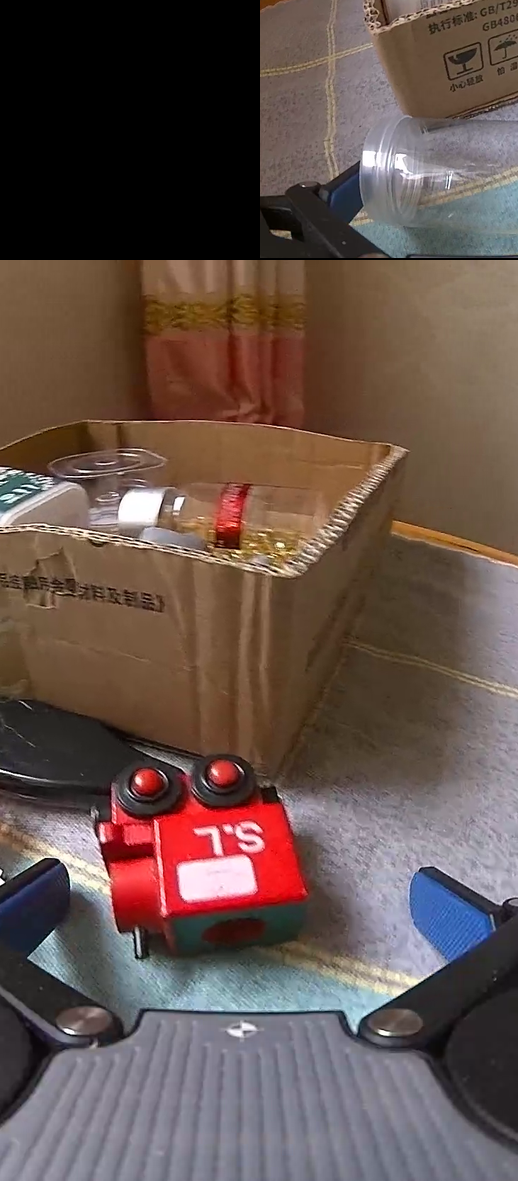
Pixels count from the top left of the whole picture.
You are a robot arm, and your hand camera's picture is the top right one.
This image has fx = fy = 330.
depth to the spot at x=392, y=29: 14.1 cm
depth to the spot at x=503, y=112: 18.9 cm
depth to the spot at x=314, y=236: 8.1 cm
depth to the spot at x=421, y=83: 16.7 cm
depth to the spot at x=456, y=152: 13.2 cm
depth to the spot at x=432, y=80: 16.7 cm
